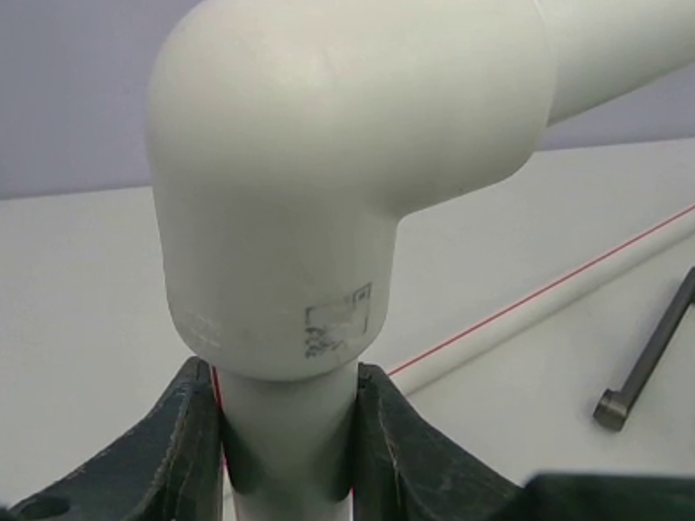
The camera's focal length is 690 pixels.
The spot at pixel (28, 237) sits 0.65 m from the camera.
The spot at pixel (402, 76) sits 0.09 m from the camera.
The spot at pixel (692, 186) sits 0.71 m from the camera.
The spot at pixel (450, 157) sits 0.09 m from the camera.
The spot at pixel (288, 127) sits 0.08 m from the camera.
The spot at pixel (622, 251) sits 0.62 m from the camera.
